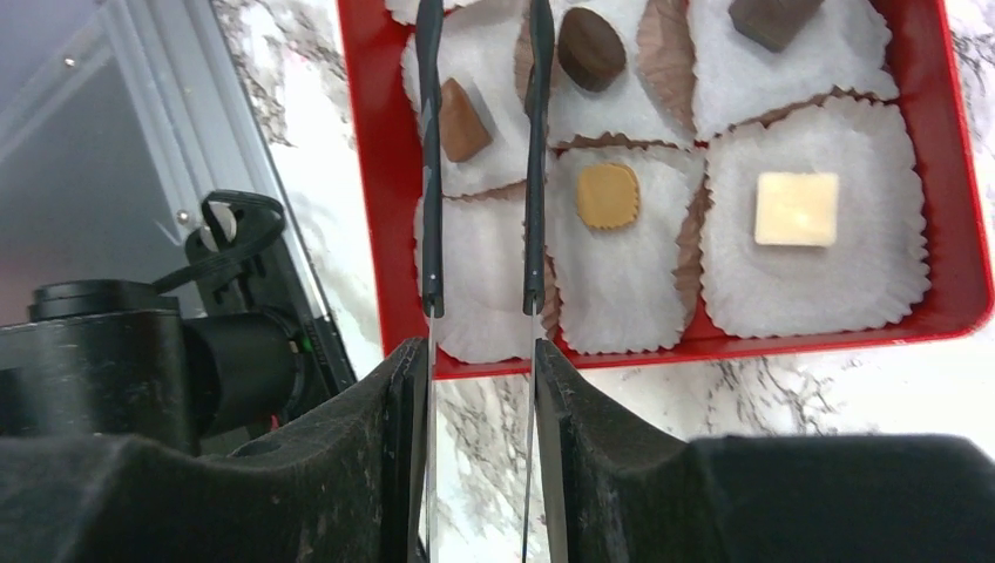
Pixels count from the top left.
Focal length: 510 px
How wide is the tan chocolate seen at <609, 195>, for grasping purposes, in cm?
2.5 cm
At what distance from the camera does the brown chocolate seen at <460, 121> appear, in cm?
23.7 cm
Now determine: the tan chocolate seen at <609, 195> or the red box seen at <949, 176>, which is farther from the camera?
the tan chocolate
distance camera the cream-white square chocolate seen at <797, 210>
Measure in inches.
7.4 in
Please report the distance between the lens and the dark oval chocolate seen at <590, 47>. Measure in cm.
21.8 cm
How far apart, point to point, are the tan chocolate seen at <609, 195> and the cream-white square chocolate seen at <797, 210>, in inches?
2.8 in
